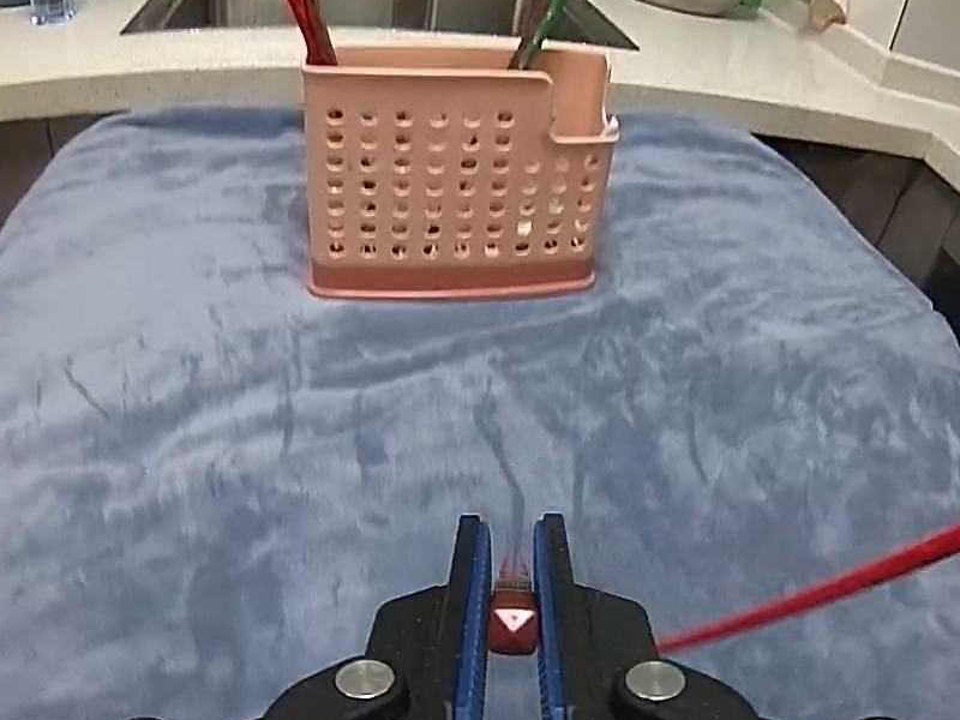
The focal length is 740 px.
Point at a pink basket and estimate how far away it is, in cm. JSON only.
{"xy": [454, 177], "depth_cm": 41.0}
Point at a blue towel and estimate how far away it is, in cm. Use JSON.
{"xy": [269, 405], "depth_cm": 36.6}
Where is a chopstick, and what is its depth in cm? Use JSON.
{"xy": [511, 625], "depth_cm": 11.0}
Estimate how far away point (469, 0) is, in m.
1.024
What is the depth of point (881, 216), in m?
0.896
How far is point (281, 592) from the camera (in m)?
0.286
